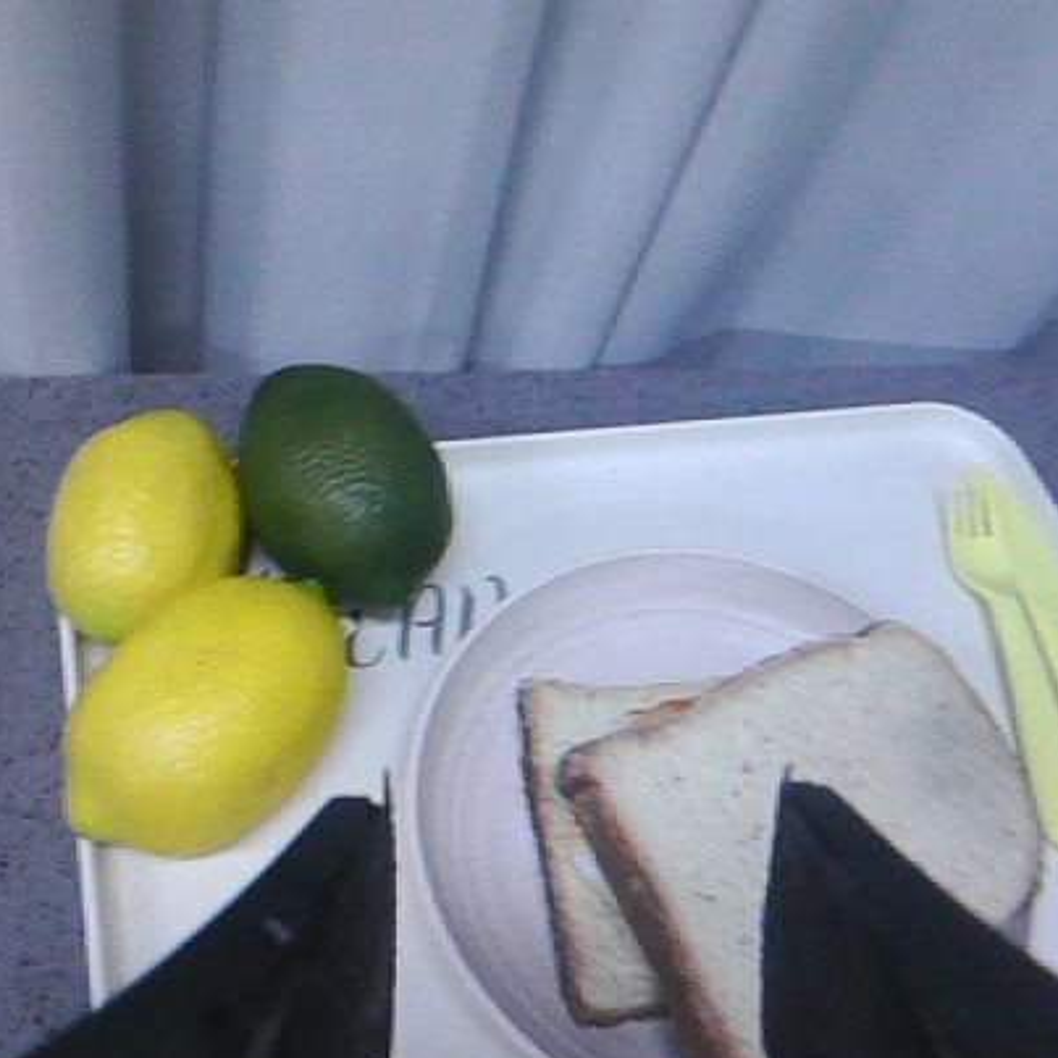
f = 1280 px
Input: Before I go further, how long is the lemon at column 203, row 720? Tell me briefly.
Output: Around 8.8cm long.
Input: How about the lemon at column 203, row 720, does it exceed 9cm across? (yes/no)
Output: No
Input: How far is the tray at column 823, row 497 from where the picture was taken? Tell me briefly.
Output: Approximately 51.0cm.
